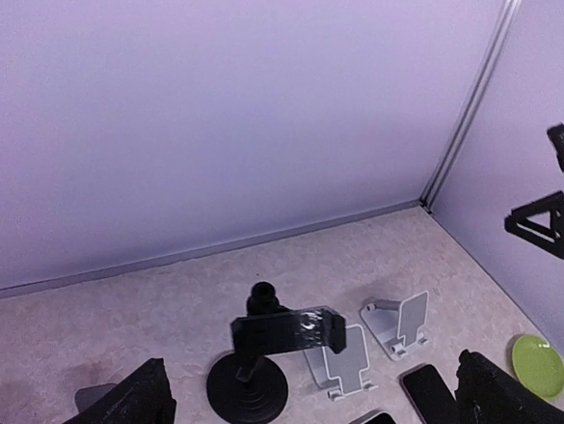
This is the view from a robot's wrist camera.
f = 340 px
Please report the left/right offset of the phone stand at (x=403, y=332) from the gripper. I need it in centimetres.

14.5 cm right.

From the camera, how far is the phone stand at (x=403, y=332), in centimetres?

Roughly 49.0 cm.

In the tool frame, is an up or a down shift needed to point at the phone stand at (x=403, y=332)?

Down.

